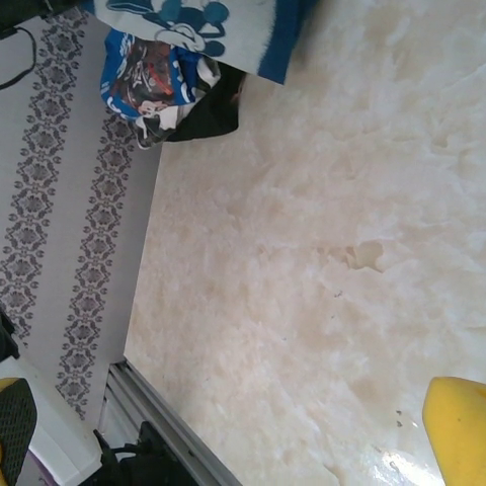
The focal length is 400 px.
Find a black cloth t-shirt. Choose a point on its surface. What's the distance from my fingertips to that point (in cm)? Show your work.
Where the fingertips would meet: pixel (229, 397), depth ≈ 9.3 cm
Black cloth t-shirt: pixel (207, 111), depth ≈ 55.8 cm
Ahead = object depth - fingertip depth = 55.8 - 9.3 = 46.5 cm
Right of the fingertips ≈ -2.9 cm
Down from the fingertips ≈ -22.5 cm
Straight-line distance = sqrt(ahead^2 + right^2 + down^2) = sqrt(46.5^2 + (-2.9)^2 + (-22.5)^2) = 51.7 cm
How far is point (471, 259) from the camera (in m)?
0.277
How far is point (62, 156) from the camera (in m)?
0.742
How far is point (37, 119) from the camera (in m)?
0.713
